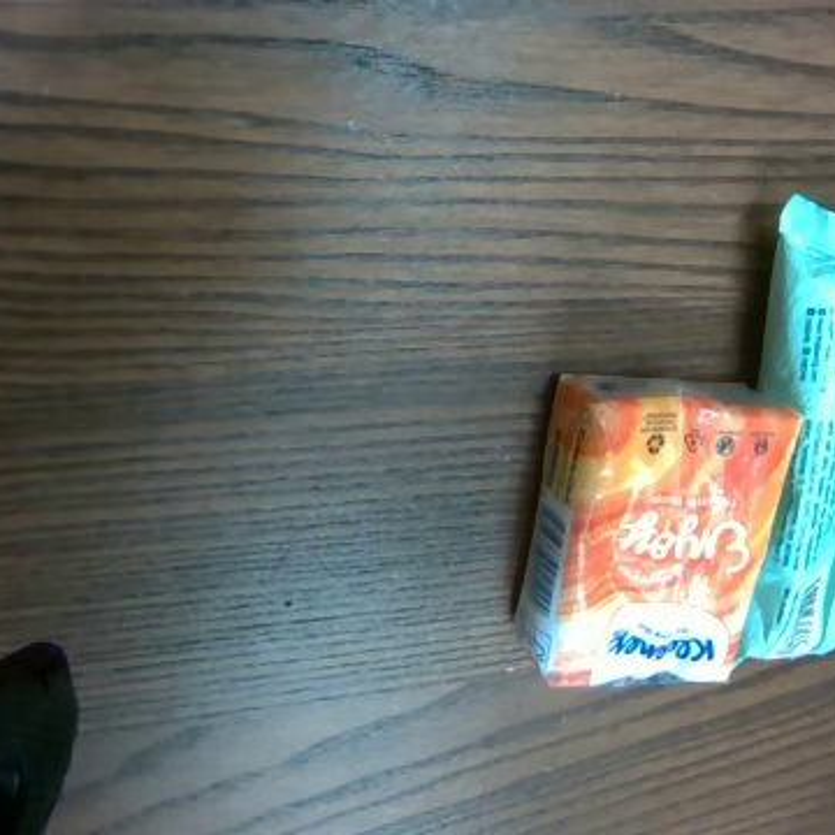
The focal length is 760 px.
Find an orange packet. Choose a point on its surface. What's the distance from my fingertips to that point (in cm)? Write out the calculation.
Where the fingertips would meet: pixel (451, 686), depth ≈ 9.5 cm
Orange packet: pixel (666, 448), depth ≈ 16.6 cm
Ahead = object depth − fingertip depth = 16.6 − 9.5 = 7.1 cm
Right of the fingertips ≈ 4.7 cm
Down from the fingertips ≈ -2.7 cm
Straight-line distance = √(ahead² + right² + down²) = √(7.1² + 4.7² + (-2.7)²) = 8.9 cm
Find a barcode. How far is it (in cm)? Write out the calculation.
Pixel: (553, 520)
Edges: (539, 609), (555, 501)
Apparent size = √((555 − 539)² + (609 − 501)²) = 109 px
Real size ≈ 2.7 cm
Distance = focal length × real size / apparent size = 760 × 2.7 / 109 = 18.8 cm
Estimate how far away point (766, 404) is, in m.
0.171
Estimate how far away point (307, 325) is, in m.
0.164
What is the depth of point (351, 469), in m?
0.178
